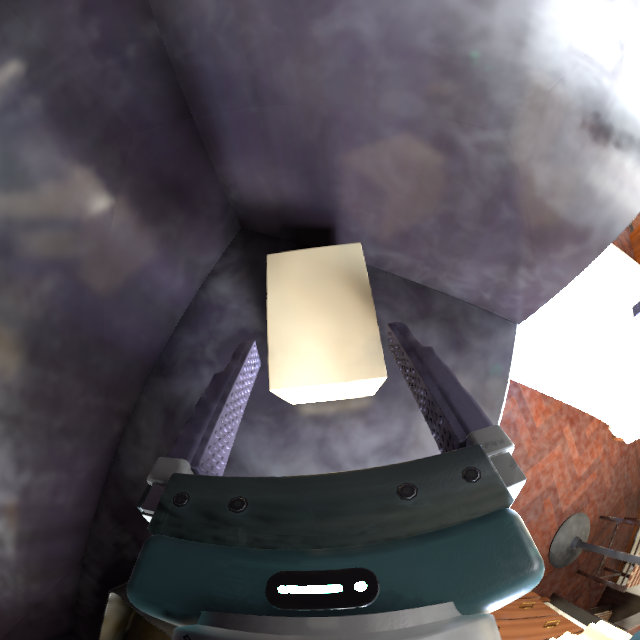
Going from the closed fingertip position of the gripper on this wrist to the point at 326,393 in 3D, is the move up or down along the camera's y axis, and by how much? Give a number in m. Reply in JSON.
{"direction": "down", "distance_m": 0.036}

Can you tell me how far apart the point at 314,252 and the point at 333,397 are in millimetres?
111

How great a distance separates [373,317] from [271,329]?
2.56 inches

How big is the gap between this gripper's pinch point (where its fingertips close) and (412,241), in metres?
0.121

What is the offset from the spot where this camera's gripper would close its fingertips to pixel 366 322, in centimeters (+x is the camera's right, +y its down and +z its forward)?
(2.8, -1.3, 0.2)

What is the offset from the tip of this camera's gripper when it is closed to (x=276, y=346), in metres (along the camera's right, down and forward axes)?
(-0.028, 0.001, 0.001)

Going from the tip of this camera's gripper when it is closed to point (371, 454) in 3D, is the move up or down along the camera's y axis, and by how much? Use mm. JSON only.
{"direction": "down", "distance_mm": 95}

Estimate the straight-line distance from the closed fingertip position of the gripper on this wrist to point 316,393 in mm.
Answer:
37

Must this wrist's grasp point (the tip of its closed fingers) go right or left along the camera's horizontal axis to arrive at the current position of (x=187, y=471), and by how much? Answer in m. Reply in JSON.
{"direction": "left", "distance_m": 0.043}

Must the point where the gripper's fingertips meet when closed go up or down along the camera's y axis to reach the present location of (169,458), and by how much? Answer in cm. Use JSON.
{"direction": "down", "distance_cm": 3.0}

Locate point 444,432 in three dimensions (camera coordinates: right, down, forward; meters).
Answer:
(0.042, 0.038, 0.081)

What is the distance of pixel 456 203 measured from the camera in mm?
161

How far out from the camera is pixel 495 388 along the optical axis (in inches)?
8.38

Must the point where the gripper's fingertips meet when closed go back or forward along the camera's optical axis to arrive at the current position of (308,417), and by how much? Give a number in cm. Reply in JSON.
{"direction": "forward", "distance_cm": 5.3}

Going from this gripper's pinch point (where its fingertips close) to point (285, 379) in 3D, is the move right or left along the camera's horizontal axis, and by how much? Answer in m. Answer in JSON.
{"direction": "left", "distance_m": 0.022}

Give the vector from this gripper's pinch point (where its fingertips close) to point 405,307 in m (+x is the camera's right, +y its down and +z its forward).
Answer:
(0.080, -0.027, 0.085)

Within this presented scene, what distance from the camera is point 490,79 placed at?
0.078 metres

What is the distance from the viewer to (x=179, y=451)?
0.079 meters

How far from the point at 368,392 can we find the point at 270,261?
122 millimetres

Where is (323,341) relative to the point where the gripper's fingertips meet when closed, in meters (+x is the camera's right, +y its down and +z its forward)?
(0.001, -0.002, -0.001)
